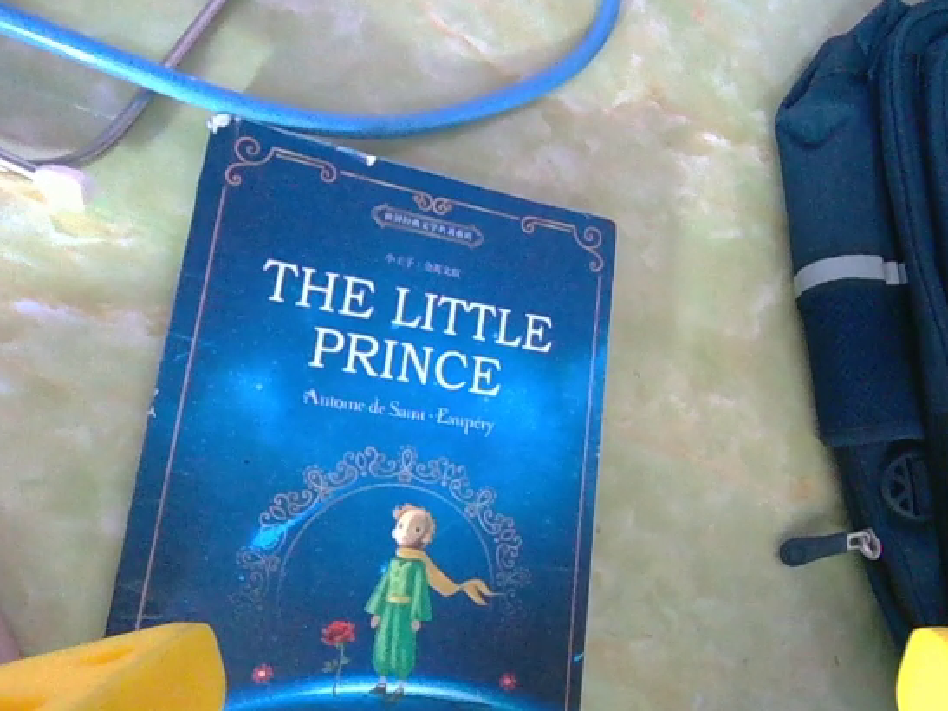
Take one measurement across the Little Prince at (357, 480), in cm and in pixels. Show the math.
True size ≈ 14.5 cm
Endpoints: (139, 465), (593, 498)
Size in pixels = √((593 - 139)² + (498 - 465)²) = 455 px
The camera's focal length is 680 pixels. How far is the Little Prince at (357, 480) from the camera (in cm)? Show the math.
Depth = focal length · true size / size in pixels = 680 · 14.5 / 455 = 21.7 cm
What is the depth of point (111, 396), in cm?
20.3
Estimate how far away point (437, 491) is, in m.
0.228
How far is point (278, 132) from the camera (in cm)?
22.4
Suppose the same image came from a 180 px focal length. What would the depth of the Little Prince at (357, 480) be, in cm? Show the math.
Depth = focal length · true size / size in pixels = 180 · 14.5 / 455 = 5.7 cm
